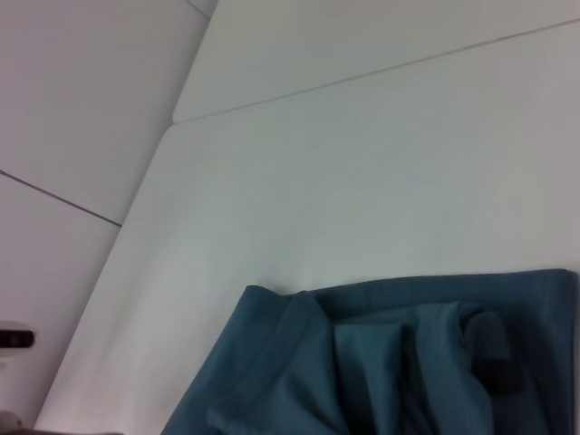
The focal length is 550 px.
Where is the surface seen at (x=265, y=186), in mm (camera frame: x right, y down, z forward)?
(-32, -38, 606)

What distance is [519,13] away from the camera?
435 mm

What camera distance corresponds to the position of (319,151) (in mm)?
556

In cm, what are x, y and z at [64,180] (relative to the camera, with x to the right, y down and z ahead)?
(-36.5, -6.3, 87.8)

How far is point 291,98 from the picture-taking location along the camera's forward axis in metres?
0.644

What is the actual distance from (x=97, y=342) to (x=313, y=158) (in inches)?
17.35

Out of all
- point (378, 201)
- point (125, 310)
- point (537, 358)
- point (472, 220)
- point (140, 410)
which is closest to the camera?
point (537, 358)

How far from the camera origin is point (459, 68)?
45.9 cm

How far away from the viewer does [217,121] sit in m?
0.779

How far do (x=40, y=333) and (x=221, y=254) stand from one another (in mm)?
424

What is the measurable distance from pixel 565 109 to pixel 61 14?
76.0 centimetres

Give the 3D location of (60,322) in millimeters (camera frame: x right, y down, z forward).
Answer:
(-375, 163, 885)

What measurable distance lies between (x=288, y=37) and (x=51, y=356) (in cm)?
61.0

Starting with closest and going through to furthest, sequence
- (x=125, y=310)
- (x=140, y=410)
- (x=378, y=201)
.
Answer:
1. (x=378, y=201)
2. (x=140, y=410)
3. (x=125, y=310)

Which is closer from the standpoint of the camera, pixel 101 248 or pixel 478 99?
pixel 478 99

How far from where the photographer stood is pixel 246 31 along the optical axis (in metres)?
0.833

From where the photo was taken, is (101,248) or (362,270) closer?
(362,270)

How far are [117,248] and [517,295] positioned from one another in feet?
2.255

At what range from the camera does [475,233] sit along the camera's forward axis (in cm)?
37.8

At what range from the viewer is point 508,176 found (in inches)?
14.90

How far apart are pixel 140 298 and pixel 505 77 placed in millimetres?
527

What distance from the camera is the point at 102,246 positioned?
91.9 centimetres

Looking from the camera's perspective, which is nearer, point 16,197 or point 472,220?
point 472,220
